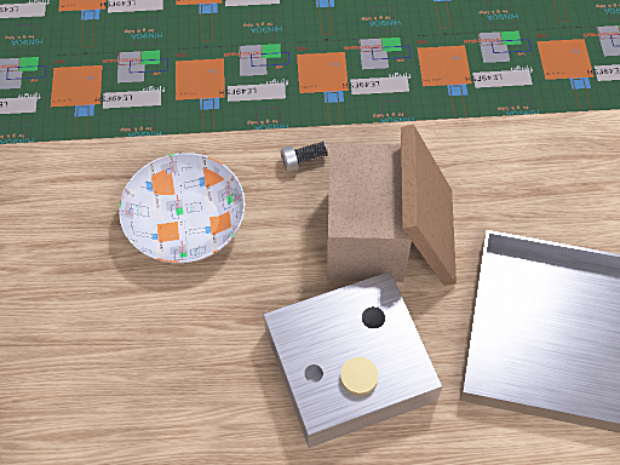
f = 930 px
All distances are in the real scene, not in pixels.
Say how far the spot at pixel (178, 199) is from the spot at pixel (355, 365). 25.1cm
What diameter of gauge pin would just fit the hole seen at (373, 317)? 2.1cm
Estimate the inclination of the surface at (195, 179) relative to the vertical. 53°
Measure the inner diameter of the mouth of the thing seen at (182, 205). 11.4cm
